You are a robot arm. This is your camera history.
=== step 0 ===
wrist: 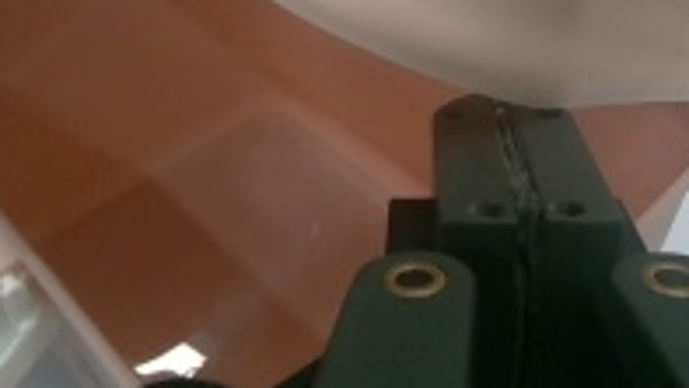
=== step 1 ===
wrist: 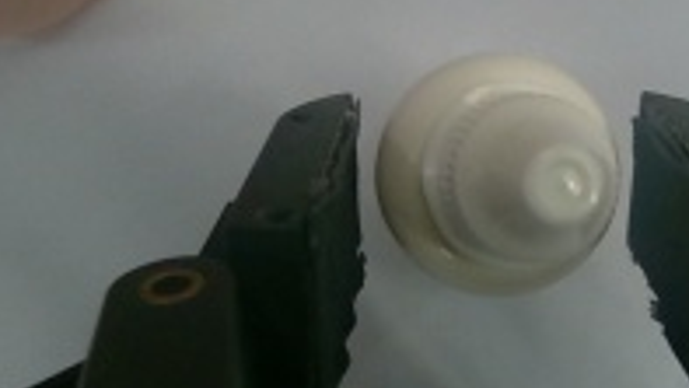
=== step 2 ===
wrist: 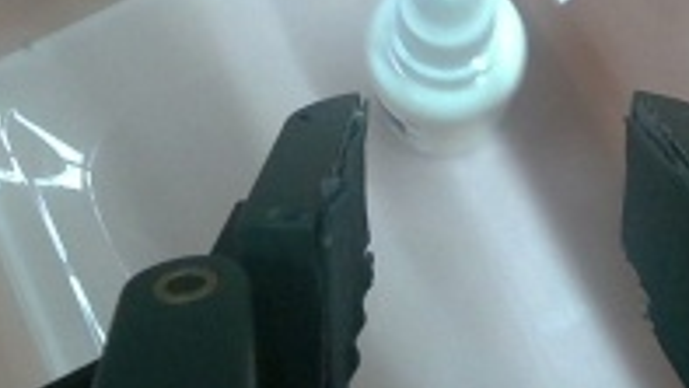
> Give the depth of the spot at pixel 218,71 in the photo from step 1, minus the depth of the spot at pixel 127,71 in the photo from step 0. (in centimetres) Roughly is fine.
-18
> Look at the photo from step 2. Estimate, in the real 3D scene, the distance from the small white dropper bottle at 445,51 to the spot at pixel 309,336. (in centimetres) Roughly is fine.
6
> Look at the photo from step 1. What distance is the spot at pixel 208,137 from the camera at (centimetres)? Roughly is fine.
15
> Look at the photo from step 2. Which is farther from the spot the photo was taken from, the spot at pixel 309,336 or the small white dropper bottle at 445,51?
small white dropper bottle at 445,51
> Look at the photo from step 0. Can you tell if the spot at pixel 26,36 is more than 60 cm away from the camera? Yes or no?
no
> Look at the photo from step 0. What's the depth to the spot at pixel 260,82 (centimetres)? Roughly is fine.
37
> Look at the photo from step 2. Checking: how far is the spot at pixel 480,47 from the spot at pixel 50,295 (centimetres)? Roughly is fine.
13
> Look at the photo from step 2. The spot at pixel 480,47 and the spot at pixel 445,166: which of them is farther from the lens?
spot at pixel 445,166
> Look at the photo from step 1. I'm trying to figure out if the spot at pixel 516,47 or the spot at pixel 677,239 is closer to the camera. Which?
spot at pixel 677,239
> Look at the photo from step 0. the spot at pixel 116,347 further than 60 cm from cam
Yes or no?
no
